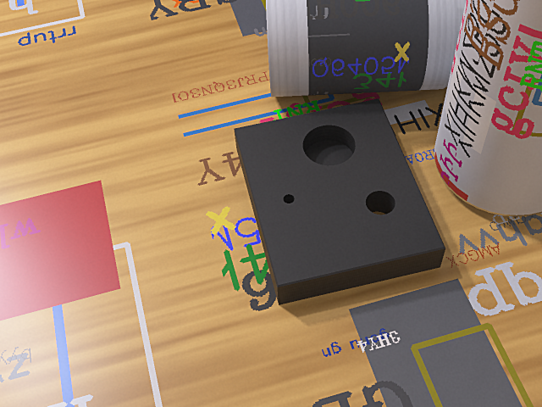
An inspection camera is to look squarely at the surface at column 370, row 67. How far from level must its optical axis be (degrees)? 7
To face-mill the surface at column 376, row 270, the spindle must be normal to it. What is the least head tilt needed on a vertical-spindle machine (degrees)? 90
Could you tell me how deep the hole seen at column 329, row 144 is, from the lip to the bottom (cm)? 1
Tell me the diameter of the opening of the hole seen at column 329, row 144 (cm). 2
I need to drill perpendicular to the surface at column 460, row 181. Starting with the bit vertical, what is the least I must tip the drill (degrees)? 90
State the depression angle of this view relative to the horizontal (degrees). 54
